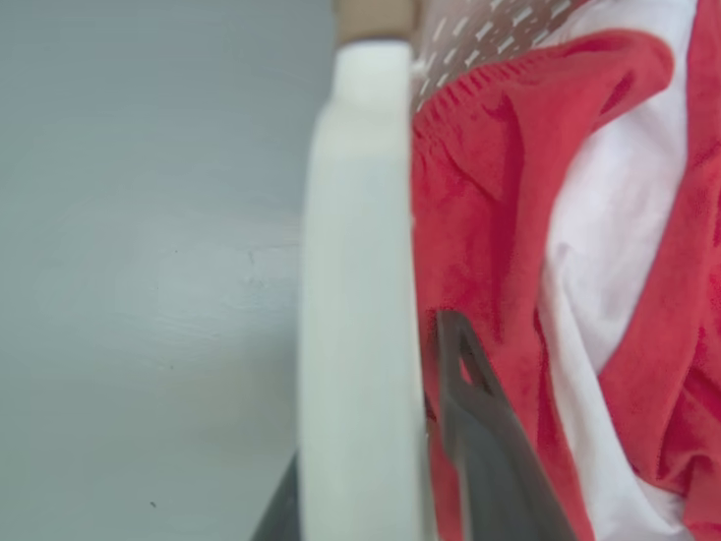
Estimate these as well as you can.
The camera is separated from the spot at pixel (52, 133) by 7.5 in.
The camera is separated from the spot at pixel (144, 31) by 7.6 in.
The camera is separated from the spot at pixel (202, 12) by 7.7 in.
The camera is separated from the spot at pixel (37, 444) by 7.3 in.
The camera is separated from the spot at pixel (212, 337) by 7.6 in.
